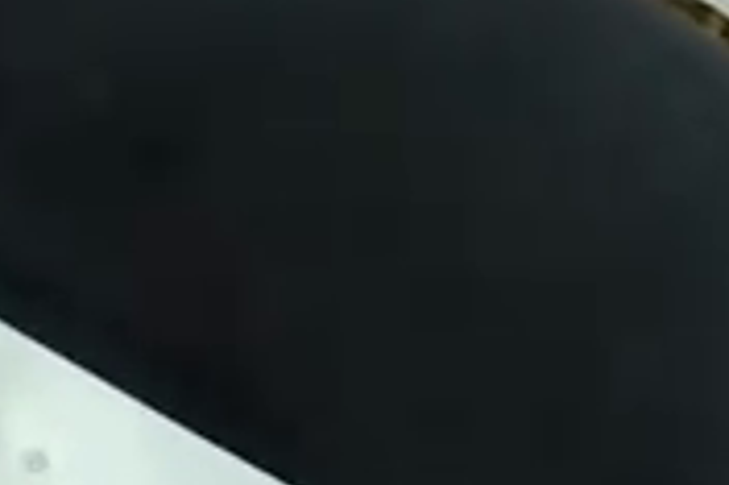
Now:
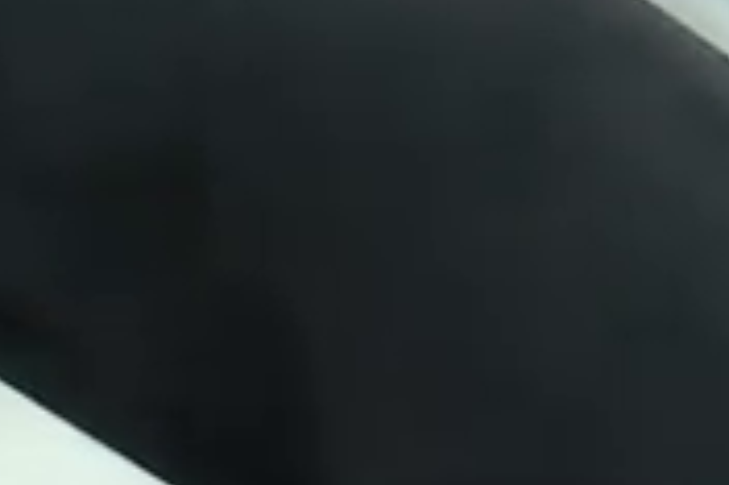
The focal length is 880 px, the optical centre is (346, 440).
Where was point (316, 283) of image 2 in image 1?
[313, 244]
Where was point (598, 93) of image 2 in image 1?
[574, 63]
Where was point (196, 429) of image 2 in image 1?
[207, 376]
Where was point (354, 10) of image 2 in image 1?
out of view
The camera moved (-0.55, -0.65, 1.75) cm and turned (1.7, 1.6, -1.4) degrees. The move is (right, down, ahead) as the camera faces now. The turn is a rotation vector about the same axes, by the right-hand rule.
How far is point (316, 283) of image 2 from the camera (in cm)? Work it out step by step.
Same point in image 1: (313, 244)
Lens distortion: small
Without the rotation = (313, 244) rotated by (-1.7, -1.6, 1.4) degrees = (293, 270)
Parallax in x = 293 − 316 = -23 px
Pixels from centre = 293 − 346 = -53 px
Depth = (focal length × move right − pixels from centre × move ahead) / parallax = (880 × (-0.55) − (-53) × 1.75) / (-23) = (-484 − (-92.75)) / (-23) = -391.25 / (-23) = 17.0 cm
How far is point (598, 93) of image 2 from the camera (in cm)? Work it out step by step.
Same point in image 1: (574, 63)
Lens distortion: too large to triangulate
Depth ≈ 20.0 cm
